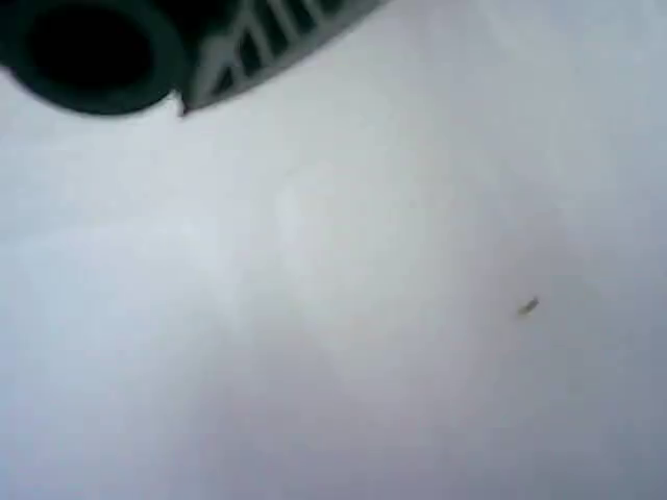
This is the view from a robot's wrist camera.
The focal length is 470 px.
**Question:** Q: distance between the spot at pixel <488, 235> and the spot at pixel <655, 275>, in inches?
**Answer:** 3.0 inches

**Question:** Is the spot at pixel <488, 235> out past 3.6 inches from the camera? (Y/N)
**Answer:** Y

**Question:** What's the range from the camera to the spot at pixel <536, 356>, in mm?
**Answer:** 229 millimetres

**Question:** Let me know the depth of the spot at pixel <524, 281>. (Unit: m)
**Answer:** 0.217 metres

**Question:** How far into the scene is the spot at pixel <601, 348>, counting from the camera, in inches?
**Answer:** 8.8 inches

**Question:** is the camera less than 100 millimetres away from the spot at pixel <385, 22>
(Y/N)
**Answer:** N

